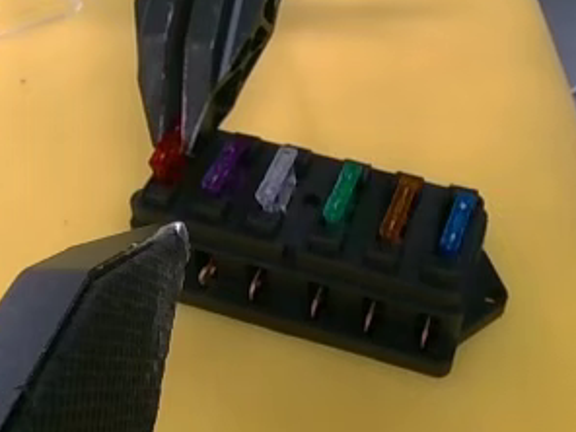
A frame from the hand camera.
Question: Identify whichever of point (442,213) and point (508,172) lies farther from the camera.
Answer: point (508,172)

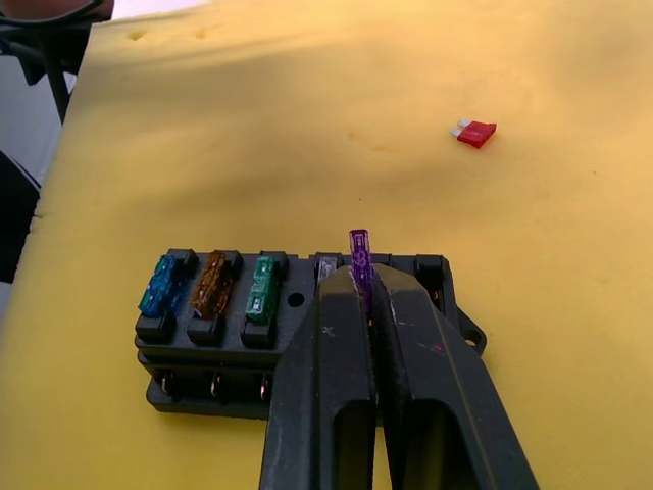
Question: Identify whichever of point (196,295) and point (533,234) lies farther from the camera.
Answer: point (533,234)

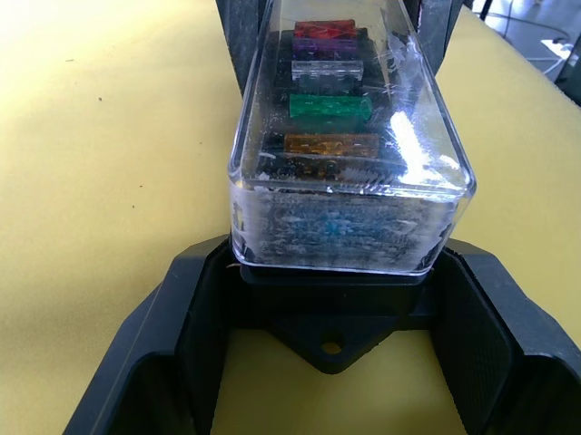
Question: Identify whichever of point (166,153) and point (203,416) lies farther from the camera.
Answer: point (166,153)

